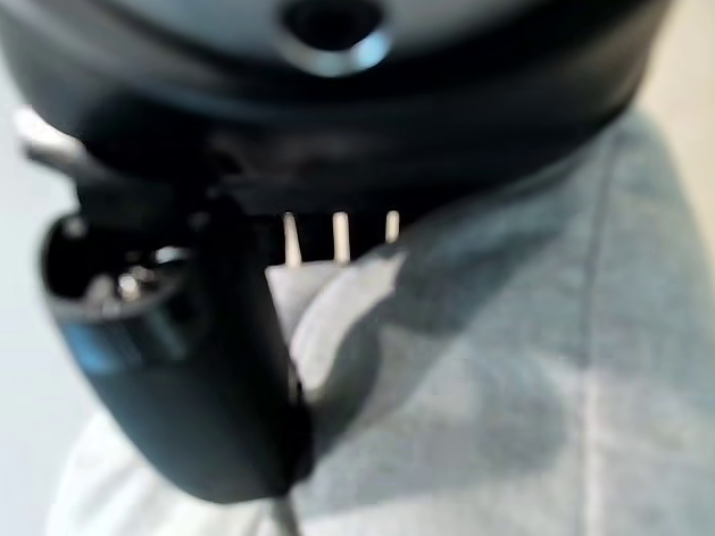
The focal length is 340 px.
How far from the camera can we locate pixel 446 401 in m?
0.09

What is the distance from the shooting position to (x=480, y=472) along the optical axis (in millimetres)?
78

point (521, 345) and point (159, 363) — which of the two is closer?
point (159, 363)

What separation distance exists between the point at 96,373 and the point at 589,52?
0.306 feet

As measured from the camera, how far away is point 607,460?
0.246 ft

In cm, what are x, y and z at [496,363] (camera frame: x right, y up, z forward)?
(3.5, -2.4, 8.7)

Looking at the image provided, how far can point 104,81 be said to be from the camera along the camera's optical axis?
0.148 feet

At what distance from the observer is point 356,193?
0.07 meters

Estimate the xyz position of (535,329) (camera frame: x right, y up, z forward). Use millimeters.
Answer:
(46, -16, 88)

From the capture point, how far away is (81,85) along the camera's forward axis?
0.152 feet

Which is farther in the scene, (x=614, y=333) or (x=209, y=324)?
(x=614, y=333)

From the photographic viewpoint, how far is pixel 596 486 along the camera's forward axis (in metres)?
0.07

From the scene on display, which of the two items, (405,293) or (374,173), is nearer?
(374,173)

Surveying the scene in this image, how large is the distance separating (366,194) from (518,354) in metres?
0.06

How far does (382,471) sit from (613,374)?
0.06m

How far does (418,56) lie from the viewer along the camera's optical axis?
4.6 centimetres

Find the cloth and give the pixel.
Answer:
[507, 382]

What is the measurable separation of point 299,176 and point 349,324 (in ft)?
0.17
